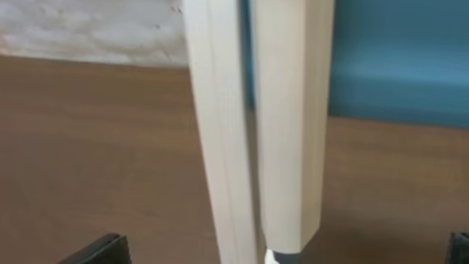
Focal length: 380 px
| jaw tips to the pipette seen at <289, 87> forward along the gripper's axis | 4.1 centimeters. |
